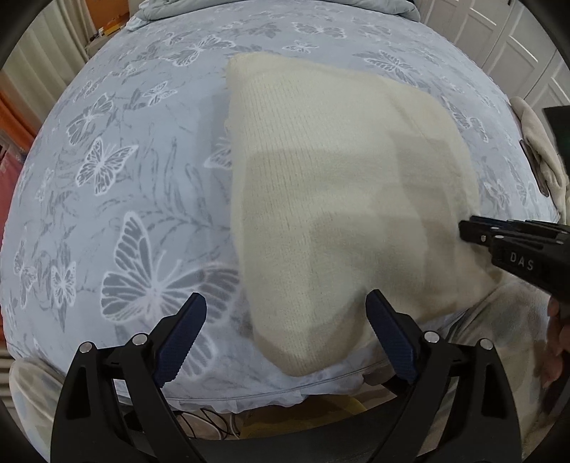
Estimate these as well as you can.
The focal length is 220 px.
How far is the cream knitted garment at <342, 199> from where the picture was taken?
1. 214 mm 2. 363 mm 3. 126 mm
3. 126 mm
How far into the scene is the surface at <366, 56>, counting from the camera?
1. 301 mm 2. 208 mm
1. 301 mm
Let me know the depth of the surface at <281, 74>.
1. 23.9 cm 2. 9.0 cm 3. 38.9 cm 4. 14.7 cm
4. 14.7 cm
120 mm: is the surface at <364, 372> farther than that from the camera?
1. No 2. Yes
2. Yes
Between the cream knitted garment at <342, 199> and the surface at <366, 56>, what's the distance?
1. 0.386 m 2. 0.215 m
1. 0.386 m
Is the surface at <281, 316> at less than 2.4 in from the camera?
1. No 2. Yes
1. No
